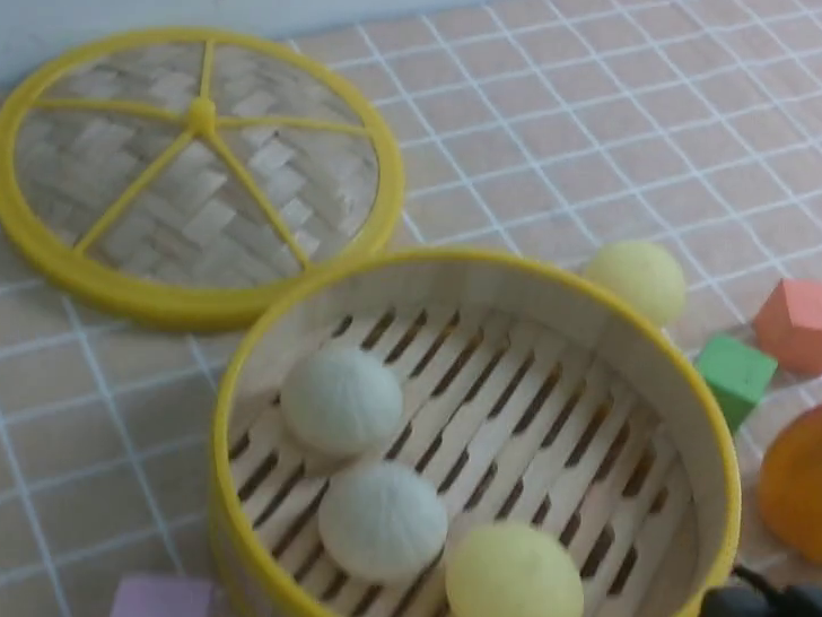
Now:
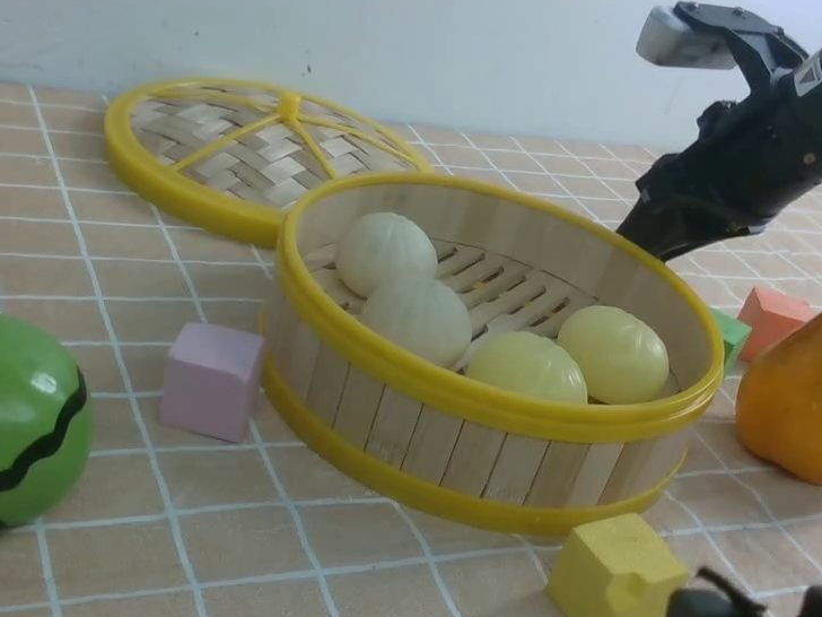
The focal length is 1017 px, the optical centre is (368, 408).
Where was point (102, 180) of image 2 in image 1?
[0, 267]
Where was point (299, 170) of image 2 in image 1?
[229, 217]
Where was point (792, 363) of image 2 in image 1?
[814, 466]
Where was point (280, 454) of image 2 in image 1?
out of view
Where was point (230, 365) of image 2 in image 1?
out of view
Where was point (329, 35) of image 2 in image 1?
out of view
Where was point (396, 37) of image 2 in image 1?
out of view
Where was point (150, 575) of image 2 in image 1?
out of view
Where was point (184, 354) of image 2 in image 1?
out of view
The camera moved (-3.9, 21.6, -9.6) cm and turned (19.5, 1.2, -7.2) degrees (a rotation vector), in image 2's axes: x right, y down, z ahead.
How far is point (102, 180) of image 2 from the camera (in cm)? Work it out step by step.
In image 1: (0, 267)
Lens distortion: small
With the camera's turn undone = (0, 267) rotated by (-19.5, -1.2, 7.2) degrees = (-27, 569)
Shift in y = 569 - 180 = 389 px
Pixels from centre = 569 - 408 = 161 px
Depth = (focal length * move down - pixels from centre * move ahead) / shift = (1017 * 21.6 - 161 * (-9.6)) / 389 = (21967.2 - (-1545.6)) / 389 = 23512.8 / 389 = 60.4 cm
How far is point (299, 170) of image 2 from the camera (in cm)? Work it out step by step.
In image 1: (229, 217)
Lens distortion: small
With the camera's turn undone = (229, 217) rotated by (-19.5, -1.2, 7.2) degrees = (211, 548)
Shift in y = 548 - 170 = 378 px
Pixels from centre = 548 - 408 = 140 px
Depth = (focal length * move down - pixels from centre * move ahead) / shift = (1017 * 21.6 - 140 * (-9.6)) / 378 = (21967.2 - (-1344)) / 378 = 23311.2 / 378 = 61.7 cm
